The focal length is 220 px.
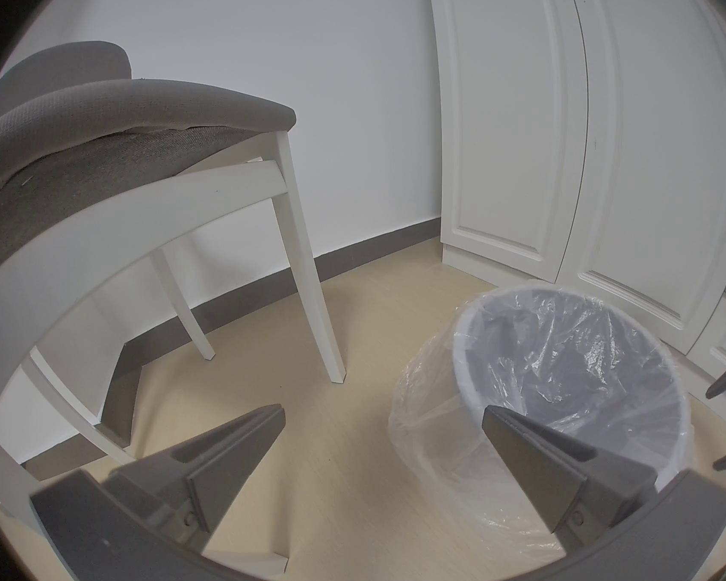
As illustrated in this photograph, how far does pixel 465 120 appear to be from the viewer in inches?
18.56

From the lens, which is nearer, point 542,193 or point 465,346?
point 465,346

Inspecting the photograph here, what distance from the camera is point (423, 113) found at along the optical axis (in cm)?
69.3

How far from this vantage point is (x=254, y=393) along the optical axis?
1.336 ft

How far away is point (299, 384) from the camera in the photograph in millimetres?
421

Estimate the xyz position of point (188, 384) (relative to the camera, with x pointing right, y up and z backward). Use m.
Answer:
(-0.434, -0.223, -0.434)

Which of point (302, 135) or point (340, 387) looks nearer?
point (340, 387)

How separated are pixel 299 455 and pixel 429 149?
104.5cm

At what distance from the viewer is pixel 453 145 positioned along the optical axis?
0.538 metres

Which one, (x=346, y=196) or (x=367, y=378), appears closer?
(x=367, y=378)

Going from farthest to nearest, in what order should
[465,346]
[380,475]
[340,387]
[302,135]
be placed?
[302,135], [340,387], [380,475], [465,346]

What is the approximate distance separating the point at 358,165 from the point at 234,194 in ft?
2.035

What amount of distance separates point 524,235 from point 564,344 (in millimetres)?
396

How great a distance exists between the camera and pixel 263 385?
16.73 inches

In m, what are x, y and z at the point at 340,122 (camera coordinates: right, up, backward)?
(-0.075, 0.508, -0.574)

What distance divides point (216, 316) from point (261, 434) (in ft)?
2.167

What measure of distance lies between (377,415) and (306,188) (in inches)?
24.19

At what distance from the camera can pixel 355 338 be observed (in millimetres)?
517

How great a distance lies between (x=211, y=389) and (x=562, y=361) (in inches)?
25.23

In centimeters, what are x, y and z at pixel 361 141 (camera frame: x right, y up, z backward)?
(-1.3, 48.2, -63.5)

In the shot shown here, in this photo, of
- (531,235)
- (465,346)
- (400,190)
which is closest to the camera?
(465,346)

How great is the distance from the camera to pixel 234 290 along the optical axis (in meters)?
0.606

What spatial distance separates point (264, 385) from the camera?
42.4cm
